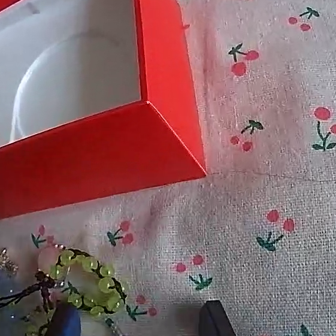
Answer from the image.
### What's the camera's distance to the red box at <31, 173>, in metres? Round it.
0.12

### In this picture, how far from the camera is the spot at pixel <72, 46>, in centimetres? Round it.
14

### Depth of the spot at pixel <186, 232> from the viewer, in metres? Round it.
0.13

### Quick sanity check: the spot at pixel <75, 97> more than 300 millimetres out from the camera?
no

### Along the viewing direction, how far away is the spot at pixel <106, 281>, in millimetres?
126

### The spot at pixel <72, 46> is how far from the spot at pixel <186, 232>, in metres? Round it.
0.08

